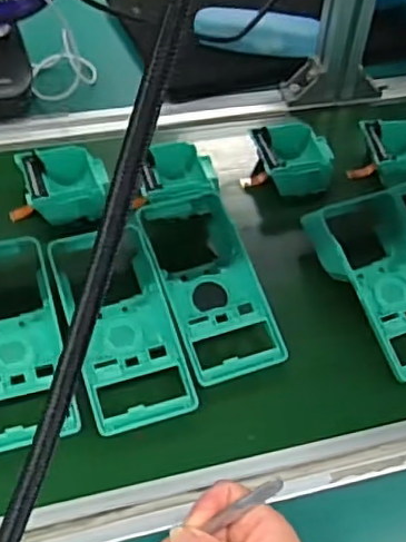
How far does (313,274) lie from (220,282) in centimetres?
9.7

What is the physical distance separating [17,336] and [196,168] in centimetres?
25.6

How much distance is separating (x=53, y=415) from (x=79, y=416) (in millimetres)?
365

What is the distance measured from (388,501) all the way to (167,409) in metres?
0.179

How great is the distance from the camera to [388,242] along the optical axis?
2.086 ft

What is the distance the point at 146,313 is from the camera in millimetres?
550

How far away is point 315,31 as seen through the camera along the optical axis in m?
0.787

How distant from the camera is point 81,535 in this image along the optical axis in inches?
17.44

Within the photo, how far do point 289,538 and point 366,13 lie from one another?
56.7 centimetres

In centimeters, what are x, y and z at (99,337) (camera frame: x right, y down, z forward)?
(-8.5, 5.6, 54.1)

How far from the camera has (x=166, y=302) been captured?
541 millimetres

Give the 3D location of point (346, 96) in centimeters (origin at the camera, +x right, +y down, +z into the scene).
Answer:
(17.3, -20.8, 80.8)

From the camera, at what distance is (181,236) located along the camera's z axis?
678 mm

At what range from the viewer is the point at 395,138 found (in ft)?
2.452

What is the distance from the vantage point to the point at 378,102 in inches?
31.90

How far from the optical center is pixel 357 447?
494 millimetres

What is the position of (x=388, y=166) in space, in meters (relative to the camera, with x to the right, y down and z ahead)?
(0.188, -0.104, 0.671)

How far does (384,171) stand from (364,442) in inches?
11.72
